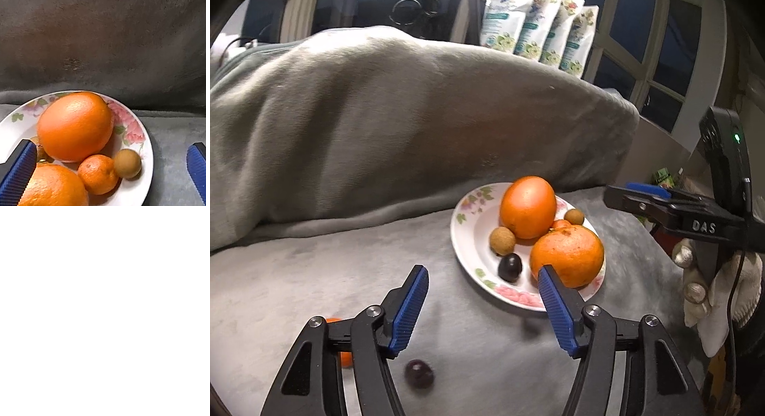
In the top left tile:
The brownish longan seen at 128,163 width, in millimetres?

Approximately 23 millimetres.

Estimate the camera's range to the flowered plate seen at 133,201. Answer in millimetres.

Approximately 158 millimetres.

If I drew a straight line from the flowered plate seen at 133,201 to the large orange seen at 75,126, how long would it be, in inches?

Approximately 3.2 inches.

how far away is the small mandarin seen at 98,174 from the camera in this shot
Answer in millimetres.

Approximately 171 millimetres.

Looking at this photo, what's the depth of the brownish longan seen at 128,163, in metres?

Approximately 0.170 metres.

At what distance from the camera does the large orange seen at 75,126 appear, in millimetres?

Approximately 181 millimetres.

